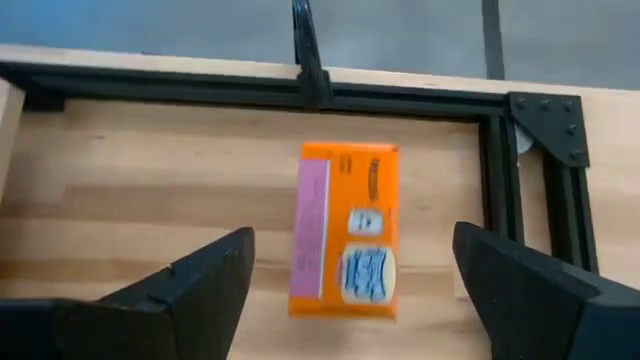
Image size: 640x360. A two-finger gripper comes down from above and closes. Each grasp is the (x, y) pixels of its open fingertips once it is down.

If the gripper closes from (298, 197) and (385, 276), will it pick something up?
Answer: No

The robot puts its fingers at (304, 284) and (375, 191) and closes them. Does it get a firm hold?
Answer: No

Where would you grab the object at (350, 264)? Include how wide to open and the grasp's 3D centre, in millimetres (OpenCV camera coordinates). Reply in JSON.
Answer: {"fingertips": [[278, 227], [402, 233]], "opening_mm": 75, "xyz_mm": [9, 30, 195]}

